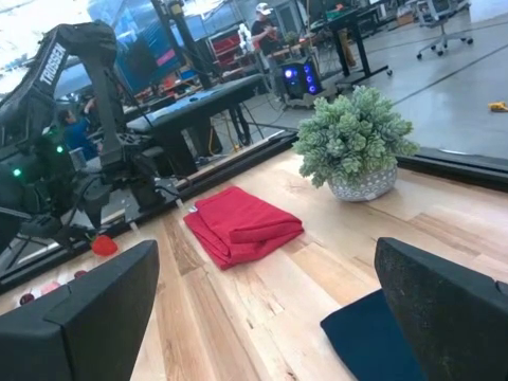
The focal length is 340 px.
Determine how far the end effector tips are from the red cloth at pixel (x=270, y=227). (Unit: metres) 0.358
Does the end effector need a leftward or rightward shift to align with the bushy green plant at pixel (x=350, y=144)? right
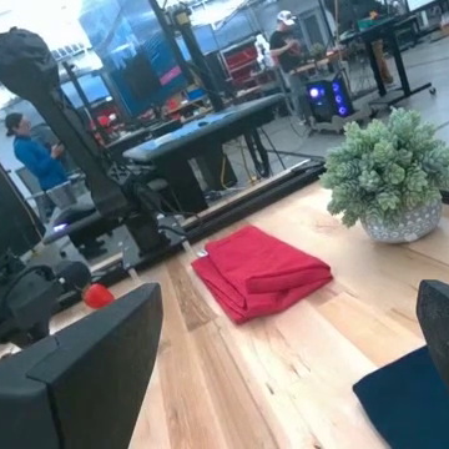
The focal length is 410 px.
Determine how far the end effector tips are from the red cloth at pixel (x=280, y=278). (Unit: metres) 0.357
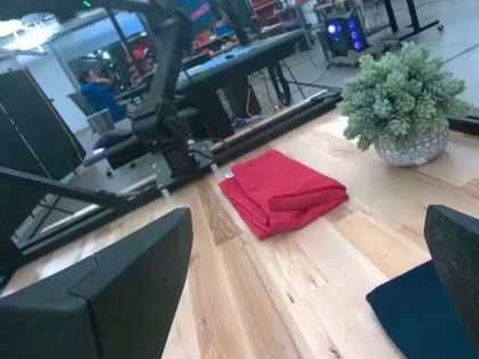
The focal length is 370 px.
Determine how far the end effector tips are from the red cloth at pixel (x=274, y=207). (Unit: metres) 0.355
